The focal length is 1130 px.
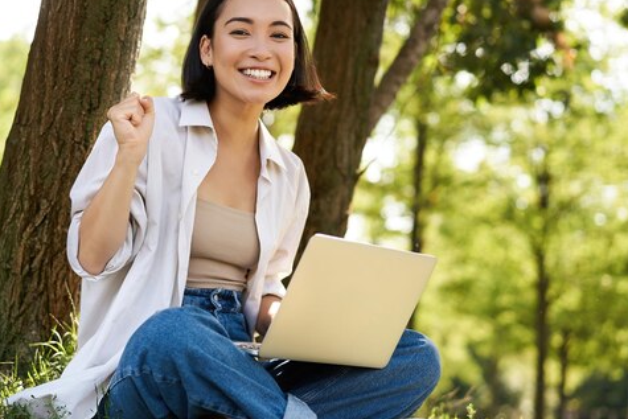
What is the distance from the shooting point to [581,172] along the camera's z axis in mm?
19574

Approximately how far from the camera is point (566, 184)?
64.9 ft

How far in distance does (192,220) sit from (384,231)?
16415mm

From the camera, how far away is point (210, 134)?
3963 millimetres

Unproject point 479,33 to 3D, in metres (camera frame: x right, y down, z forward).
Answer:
(1.36, -1.45, 9.37)

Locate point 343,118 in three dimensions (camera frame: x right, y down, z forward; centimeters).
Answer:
(17, -54, 676)

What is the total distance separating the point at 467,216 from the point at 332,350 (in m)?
16.8

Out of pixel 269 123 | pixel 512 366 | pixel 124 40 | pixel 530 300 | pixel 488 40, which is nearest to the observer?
pixel 124 40

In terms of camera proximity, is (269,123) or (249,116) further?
(269,123)

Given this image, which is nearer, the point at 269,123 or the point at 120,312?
the point at 120,312

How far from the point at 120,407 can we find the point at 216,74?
1.24 m

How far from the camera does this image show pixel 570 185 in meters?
19.8

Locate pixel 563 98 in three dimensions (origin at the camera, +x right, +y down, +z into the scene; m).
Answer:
(2.35, -1.04, 10.73)

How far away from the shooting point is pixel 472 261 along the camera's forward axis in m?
21.5

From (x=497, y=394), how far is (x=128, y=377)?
1238 inches

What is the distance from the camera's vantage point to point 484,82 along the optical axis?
9499mm

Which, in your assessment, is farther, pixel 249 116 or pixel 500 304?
pixel 500 304

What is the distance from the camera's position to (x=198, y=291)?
3859 millimetres

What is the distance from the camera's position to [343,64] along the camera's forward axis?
6.75 meters

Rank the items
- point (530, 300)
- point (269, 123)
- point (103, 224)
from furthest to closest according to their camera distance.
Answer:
point (530, 300)
point (269, 123)
point (103, 224)

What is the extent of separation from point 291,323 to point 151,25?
1618 cm

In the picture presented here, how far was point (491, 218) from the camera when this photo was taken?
2019 centimetres

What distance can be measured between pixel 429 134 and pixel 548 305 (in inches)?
161
